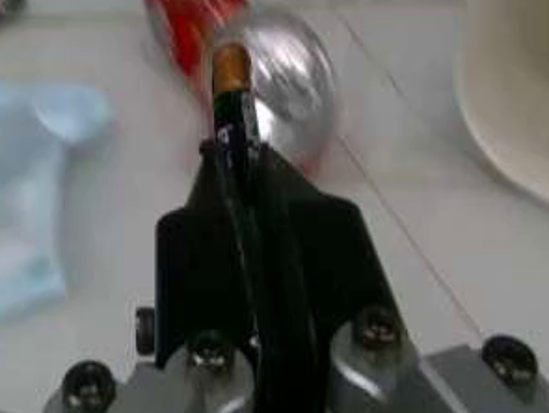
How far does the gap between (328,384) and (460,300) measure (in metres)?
0.132

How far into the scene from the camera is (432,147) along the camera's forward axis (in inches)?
10.34

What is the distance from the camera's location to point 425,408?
3.26 inches

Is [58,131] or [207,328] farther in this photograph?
[58,131]

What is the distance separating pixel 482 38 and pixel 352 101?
6.0 centimetres

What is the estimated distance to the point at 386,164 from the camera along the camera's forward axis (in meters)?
0.256

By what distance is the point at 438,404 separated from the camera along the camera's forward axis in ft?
0.263

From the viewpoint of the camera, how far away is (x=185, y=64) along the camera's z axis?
28.8 cm

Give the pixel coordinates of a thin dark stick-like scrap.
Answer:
(233, 90)

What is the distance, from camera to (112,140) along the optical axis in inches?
10.66

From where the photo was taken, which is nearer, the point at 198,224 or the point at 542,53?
the point at 198,224

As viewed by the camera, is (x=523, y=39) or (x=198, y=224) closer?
(x=198, y=224)

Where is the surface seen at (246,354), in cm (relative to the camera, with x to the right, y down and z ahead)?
(-0.5, 1.7, 9.3)

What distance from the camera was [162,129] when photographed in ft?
0.903

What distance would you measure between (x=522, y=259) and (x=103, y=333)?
0.146 metres

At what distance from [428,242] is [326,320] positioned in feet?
0.456

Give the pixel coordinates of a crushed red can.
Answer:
(227,8)

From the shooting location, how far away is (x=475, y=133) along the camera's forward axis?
0.818 feet

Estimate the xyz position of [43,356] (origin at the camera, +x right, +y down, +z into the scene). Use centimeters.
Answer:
(-7.9, 3.8, 19.7)
